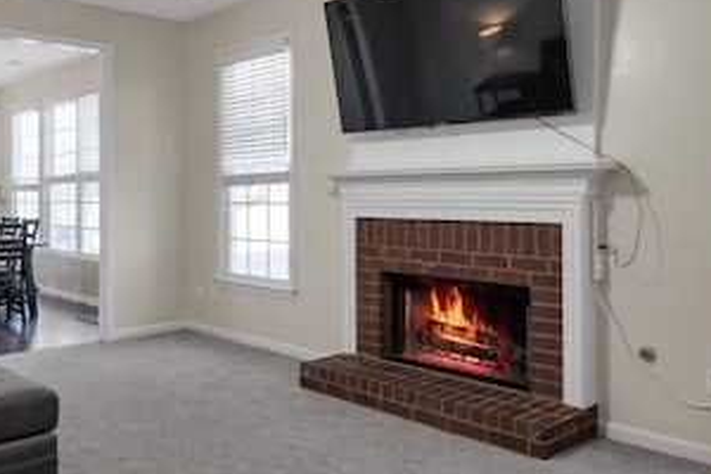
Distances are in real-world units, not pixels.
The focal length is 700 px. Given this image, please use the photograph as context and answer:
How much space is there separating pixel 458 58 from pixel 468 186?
717mm

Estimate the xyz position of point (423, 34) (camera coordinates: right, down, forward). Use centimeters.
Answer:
(36, -116, 408)

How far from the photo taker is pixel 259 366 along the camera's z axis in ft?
15.9

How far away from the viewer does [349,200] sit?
4690 mm

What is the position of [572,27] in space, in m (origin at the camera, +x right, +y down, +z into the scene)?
(1.05, -1.07, 3.77)

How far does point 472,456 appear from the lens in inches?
135

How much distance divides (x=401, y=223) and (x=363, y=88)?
0.88m

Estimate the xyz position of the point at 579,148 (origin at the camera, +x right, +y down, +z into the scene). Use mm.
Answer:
(1094, -463, 3834)

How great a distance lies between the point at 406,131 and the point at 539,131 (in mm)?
822

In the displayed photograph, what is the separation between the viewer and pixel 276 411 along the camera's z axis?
3.88 meters

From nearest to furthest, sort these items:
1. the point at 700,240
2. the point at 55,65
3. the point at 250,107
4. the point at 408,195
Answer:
the point at 700,240 → the point at 408,195 → the point at 250,107 → the point at 55,65

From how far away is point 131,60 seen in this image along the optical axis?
545 centimetres

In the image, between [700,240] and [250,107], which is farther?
[250,107]

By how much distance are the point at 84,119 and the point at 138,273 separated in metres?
2.60

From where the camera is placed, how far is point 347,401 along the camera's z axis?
4.12 m

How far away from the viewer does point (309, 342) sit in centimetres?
508

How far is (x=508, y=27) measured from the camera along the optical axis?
378cm

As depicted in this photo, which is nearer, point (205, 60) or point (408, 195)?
point (408, 195)

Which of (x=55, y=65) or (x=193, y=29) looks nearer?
(x=193, y=29)

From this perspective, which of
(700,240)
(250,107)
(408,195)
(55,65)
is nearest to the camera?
(700,240)

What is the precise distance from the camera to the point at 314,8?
16.1ft

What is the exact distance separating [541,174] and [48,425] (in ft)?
8.77

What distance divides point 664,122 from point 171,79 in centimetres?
380
